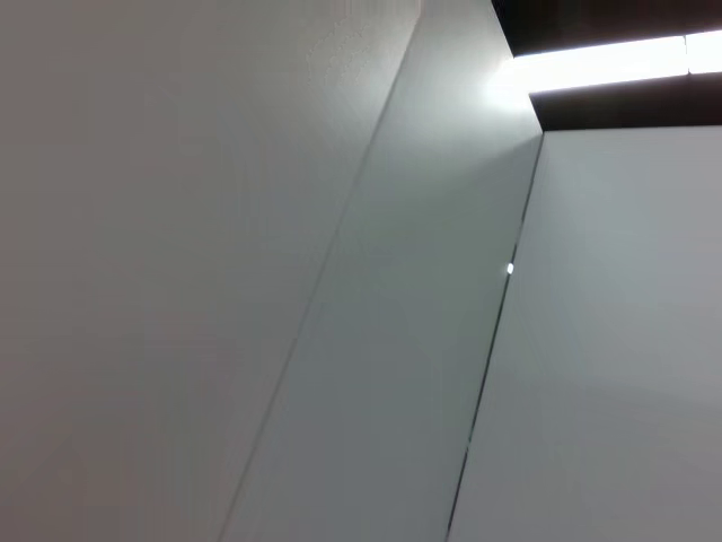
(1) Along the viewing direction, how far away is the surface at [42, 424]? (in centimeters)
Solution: About 41.8 cm.
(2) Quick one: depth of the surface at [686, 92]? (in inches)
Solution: Depth: 122.8 in.
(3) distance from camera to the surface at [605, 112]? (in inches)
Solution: I'd estimate 129.8 in.
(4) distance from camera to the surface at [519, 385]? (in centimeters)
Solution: The depth is 92.5 cm.
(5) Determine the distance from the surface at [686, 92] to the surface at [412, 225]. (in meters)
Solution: It's about 2.838 m.
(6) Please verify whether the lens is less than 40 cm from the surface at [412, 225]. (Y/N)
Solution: N
